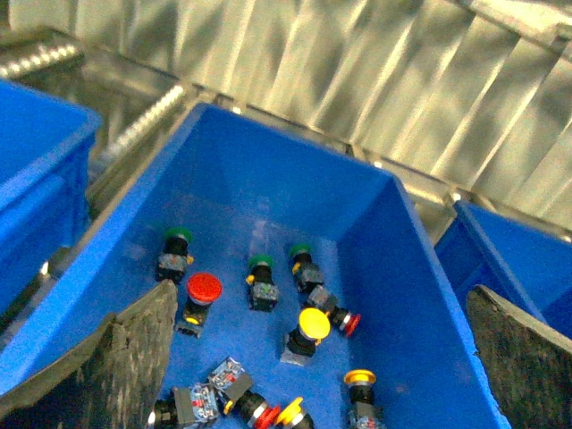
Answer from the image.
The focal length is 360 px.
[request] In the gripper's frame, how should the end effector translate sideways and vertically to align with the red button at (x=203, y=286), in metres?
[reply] 0.105 metres left / 0.201 metres down
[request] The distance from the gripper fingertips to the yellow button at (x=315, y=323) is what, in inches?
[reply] 13.5 inches
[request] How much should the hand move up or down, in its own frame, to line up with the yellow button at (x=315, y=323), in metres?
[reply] 0.252 metres down
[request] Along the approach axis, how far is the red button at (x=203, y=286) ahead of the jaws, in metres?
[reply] 0.240 metres
